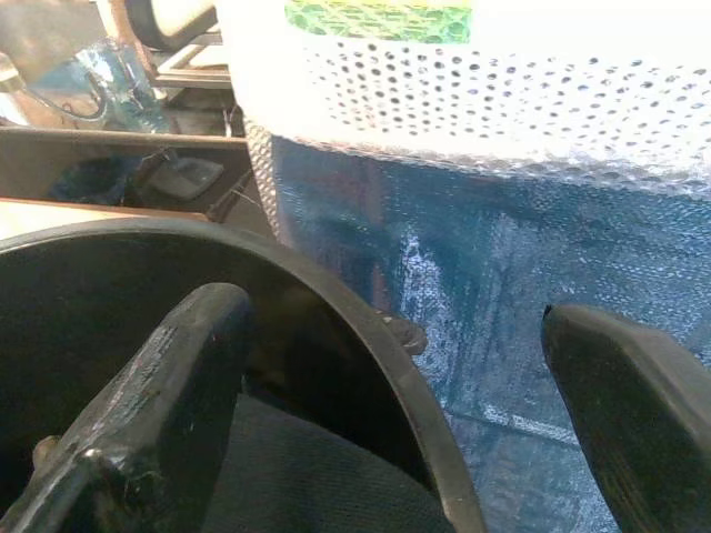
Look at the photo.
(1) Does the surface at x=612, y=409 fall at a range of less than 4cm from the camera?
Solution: nope
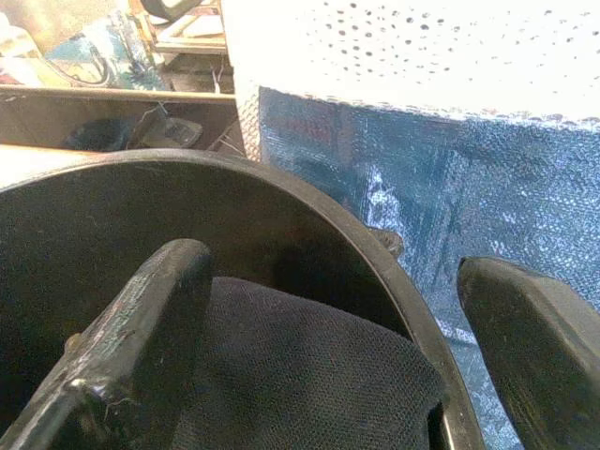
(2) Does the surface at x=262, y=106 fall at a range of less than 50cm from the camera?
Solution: yep
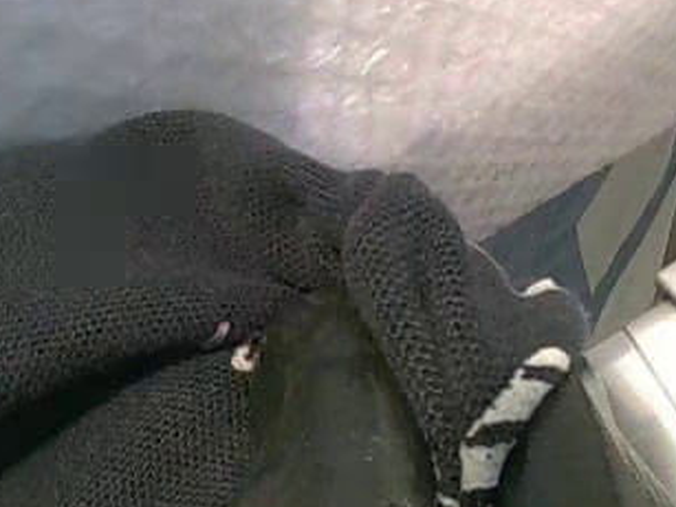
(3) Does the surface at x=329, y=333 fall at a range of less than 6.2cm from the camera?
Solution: nope
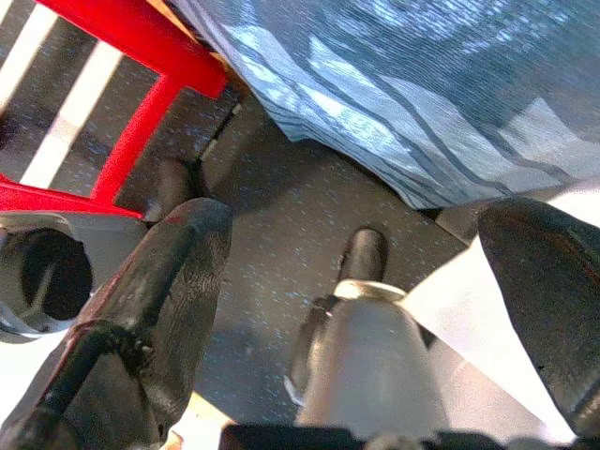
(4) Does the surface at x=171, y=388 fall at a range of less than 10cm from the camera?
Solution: yep
